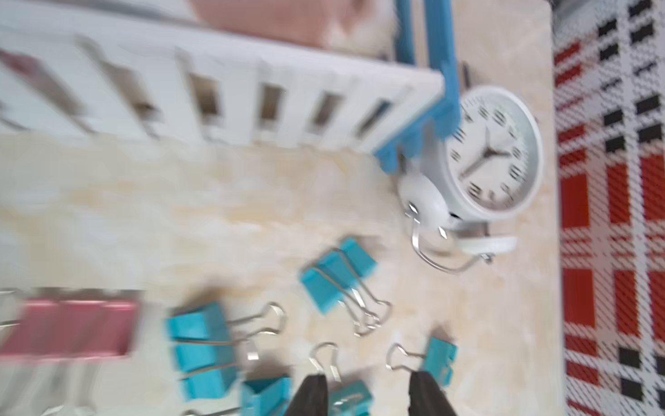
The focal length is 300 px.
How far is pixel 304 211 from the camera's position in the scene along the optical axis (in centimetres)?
23.9

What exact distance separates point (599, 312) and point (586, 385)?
0.279ft

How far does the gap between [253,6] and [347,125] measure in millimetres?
80

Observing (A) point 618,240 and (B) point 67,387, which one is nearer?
(B) point 67,387

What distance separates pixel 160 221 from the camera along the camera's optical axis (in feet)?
0.697

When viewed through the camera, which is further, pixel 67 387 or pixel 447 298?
pixel 447 298

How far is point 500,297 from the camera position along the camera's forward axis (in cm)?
28.0

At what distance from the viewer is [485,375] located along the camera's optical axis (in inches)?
10.32

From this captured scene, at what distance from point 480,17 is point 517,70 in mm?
68

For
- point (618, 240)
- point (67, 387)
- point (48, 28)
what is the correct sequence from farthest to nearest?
1. point (618, 240)
2. point (67, 387)
3. point (48, 28)

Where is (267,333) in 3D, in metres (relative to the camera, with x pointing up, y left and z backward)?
(-0.084, 0.045, -0.218)

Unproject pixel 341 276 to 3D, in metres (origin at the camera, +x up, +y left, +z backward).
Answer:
(-0.047, -0.008, -0.220)

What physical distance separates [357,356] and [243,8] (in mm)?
220

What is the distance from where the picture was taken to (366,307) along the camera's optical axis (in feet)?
0.791

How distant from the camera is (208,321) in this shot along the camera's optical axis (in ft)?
0.619

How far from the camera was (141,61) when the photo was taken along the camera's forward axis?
0.136 meters

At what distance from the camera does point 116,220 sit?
0.676 ft

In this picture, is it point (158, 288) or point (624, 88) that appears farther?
point (624, 88)

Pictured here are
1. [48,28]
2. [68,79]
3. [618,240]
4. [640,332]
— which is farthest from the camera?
[618,240]

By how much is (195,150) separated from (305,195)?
0.266 ft

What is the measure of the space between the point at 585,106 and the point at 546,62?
0.090 m

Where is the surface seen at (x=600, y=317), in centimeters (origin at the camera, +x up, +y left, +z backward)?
(-12.2, -32.0, -32.1)

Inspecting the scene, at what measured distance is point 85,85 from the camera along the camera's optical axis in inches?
5.99
